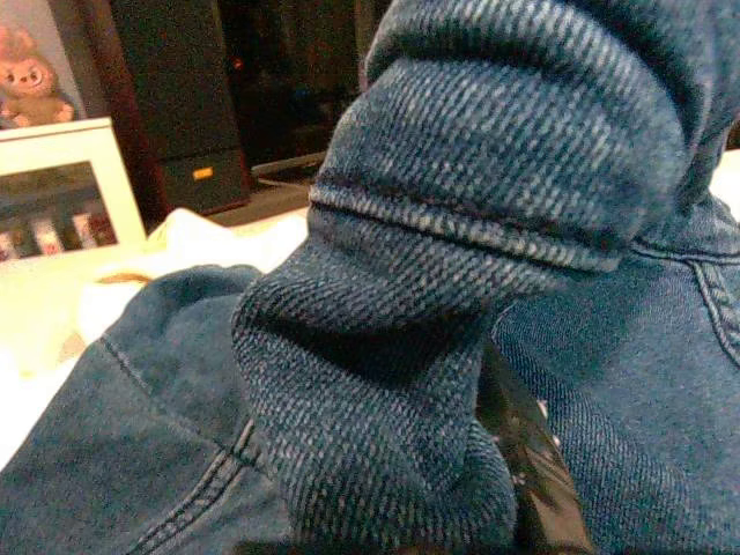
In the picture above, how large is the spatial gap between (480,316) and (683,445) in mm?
67

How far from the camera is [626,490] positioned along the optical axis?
8.3cm

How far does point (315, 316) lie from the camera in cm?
6.1

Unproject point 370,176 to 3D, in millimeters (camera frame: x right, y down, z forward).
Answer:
(0, -14, 62)

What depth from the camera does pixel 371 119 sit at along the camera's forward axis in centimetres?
6.6

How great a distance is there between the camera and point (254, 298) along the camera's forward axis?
0.212 feet

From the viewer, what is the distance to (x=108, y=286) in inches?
17.63

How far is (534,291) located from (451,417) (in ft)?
0.064

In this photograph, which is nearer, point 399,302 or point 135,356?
point 399,302

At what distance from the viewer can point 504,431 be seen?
65mm

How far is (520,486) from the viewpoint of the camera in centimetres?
6.0

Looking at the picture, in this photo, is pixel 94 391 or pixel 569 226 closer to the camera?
pixel 569 226

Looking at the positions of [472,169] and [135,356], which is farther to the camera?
[135,356]

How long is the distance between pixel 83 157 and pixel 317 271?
1099mm

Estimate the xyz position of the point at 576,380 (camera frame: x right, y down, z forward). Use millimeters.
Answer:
(44, 22, 100)

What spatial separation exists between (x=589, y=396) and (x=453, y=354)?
0.052 meters

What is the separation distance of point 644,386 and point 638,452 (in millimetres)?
24

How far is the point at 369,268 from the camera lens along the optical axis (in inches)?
2.40

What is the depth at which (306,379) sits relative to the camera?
0.062 metres

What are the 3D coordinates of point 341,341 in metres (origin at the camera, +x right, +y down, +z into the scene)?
(-0.004, 0.008, 0.061)

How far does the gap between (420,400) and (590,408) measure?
5.0 cm
